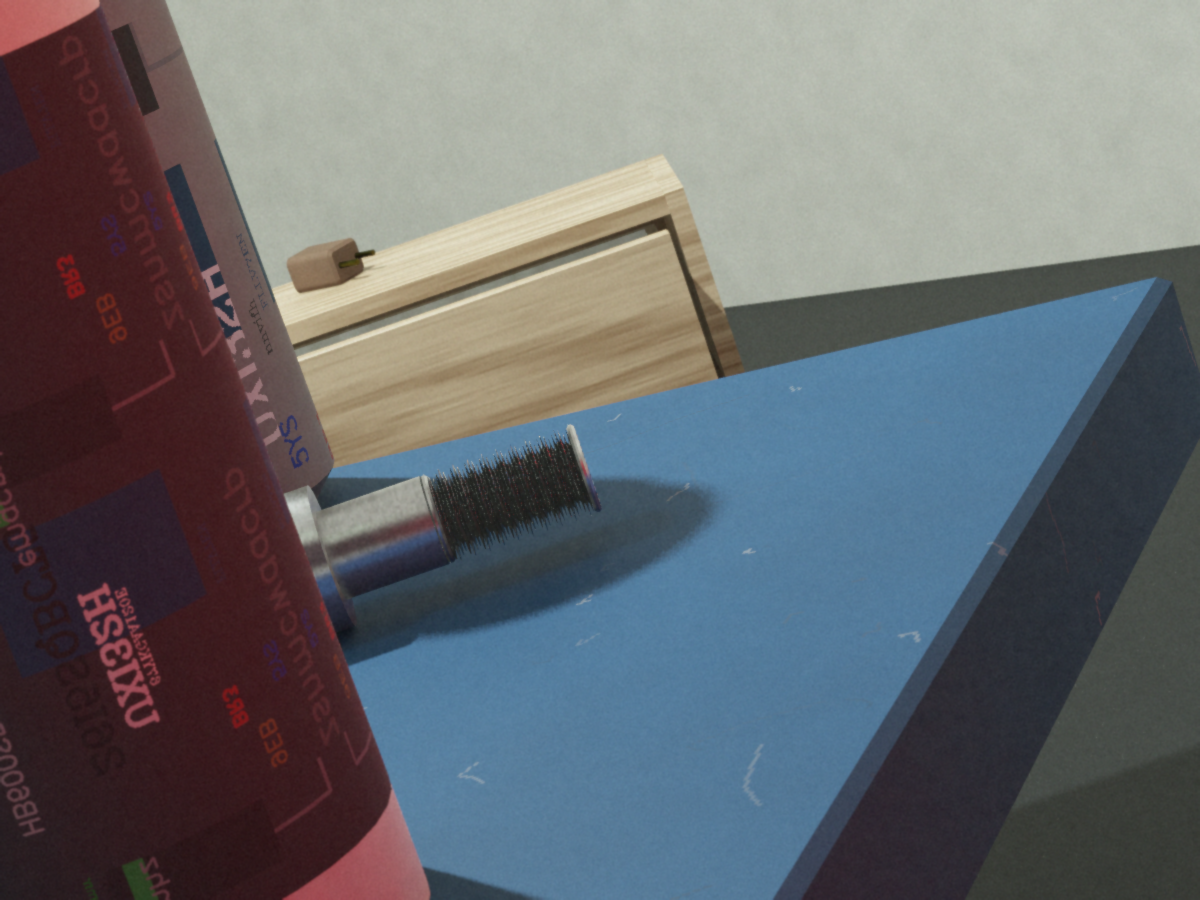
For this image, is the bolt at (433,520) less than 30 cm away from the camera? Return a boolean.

False

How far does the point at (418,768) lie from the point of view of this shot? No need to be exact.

The camera is 48 cm from the point at (418,768).

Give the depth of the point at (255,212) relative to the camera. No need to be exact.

Estimated at 564 cm.

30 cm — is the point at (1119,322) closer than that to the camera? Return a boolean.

False

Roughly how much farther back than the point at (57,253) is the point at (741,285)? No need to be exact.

Close to 463 cm.

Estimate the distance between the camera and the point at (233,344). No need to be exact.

63 cm from the camera.

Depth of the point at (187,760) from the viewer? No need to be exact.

Depth: 40 cm.

